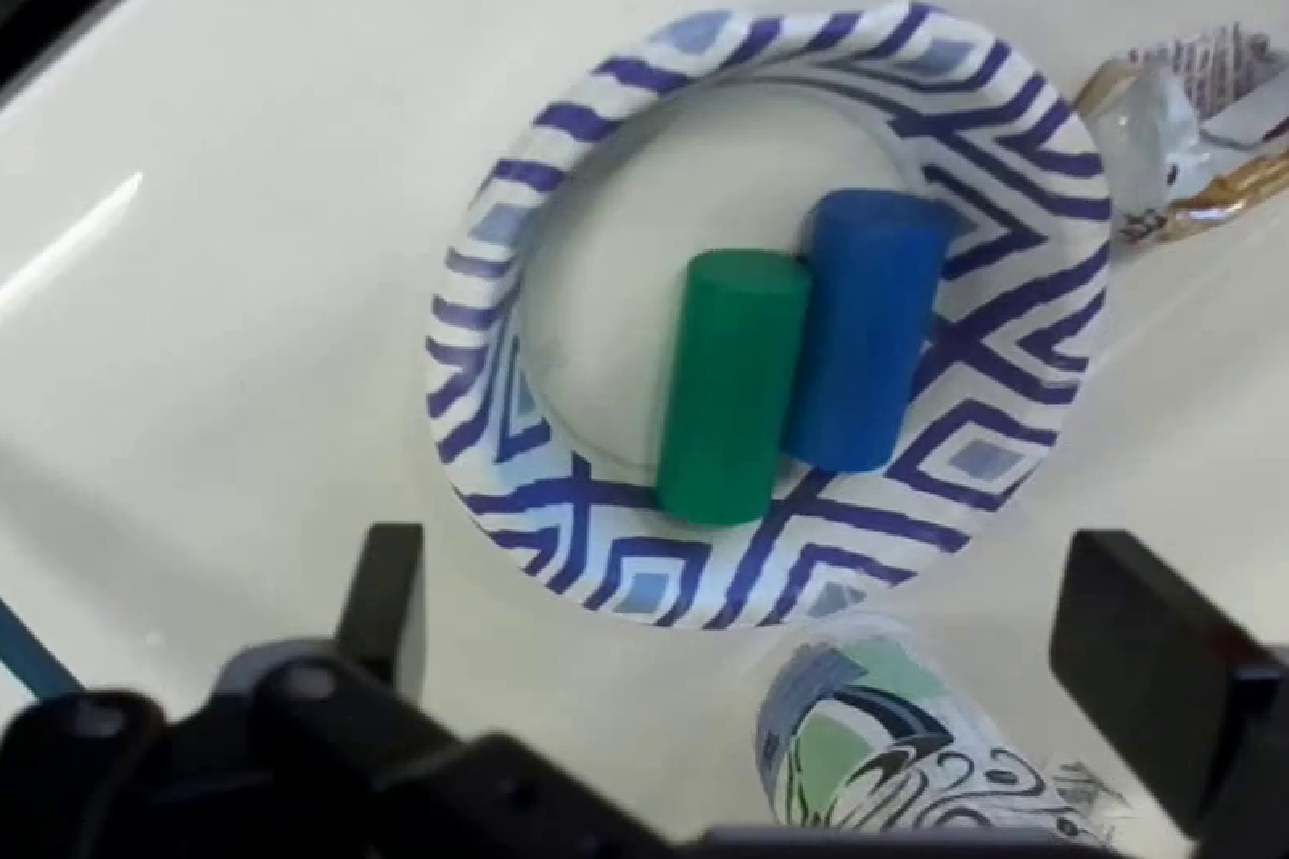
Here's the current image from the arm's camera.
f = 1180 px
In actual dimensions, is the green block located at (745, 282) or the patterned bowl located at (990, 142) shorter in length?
green block
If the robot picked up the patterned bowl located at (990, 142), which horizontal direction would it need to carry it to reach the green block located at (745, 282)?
left
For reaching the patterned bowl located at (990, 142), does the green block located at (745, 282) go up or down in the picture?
up
